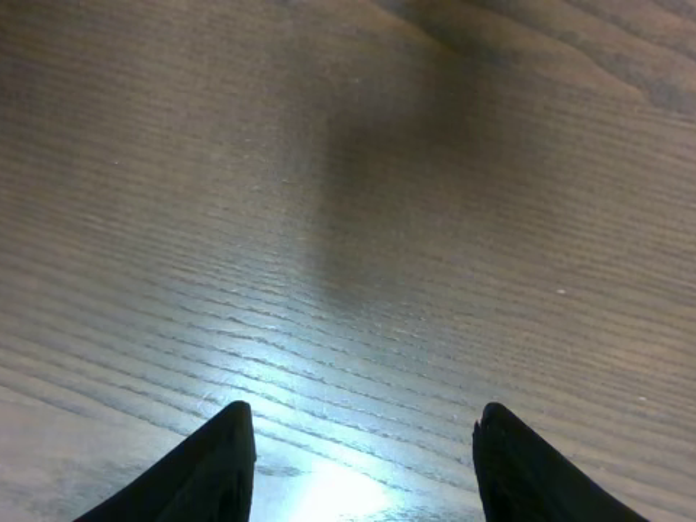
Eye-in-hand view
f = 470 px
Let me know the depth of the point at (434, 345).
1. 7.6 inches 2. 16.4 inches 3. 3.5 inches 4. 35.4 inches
1

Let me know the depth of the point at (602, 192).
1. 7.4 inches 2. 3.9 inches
1

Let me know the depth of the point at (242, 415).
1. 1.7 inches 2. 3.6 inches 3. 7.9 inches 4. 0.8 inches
2

